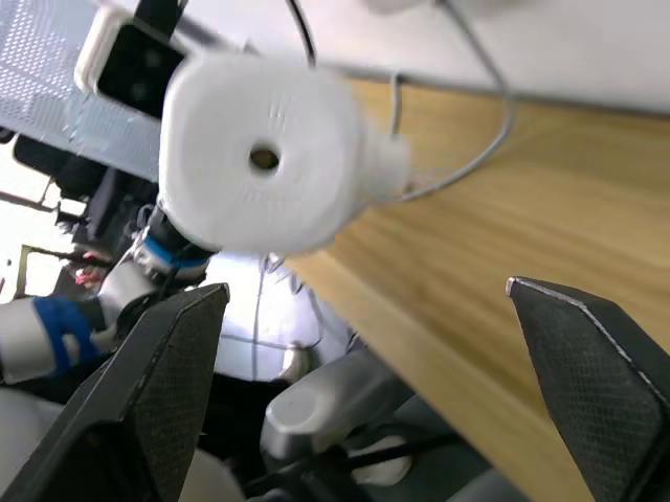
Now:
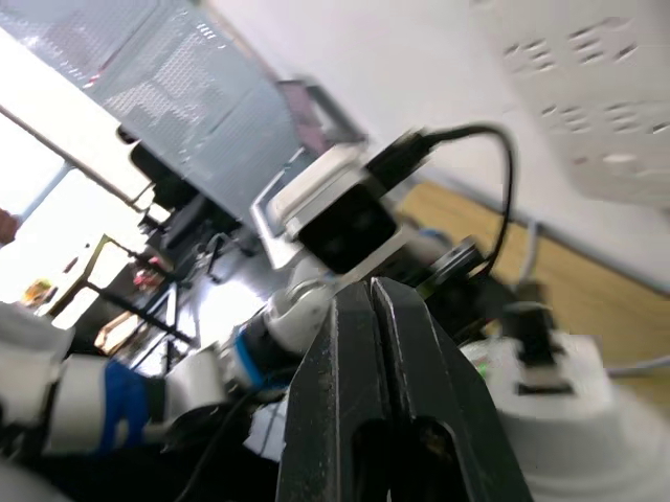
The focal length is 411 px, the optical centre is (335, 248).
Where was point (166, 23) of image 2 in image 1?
out of view
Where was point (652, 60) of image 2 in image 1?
out of view
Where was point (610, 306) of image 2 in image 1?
[458, 120]
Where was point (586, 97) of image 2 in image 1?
out of view
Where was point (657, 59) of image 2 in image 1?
out of view
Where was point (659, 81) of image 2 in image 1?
out of view
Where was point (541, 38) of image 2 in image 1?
out of view
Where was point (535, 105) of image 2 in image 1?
out of view
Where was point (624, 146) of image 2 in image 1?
out of view
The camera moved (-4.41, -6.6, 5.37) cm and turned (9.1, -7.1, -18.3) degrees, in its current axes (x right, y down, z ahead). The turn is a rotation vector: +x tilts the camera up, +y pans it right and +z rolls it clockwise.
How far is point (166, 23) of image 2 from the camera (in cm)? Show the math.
Same point in image 1: out of view, so can't triangulate
Estimated depth: about 127.8 cm
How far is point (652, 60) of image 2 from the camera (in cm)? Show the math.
Same point in image 1: out of view, so can't triangulate
Estimated depth: about 15.7 cm
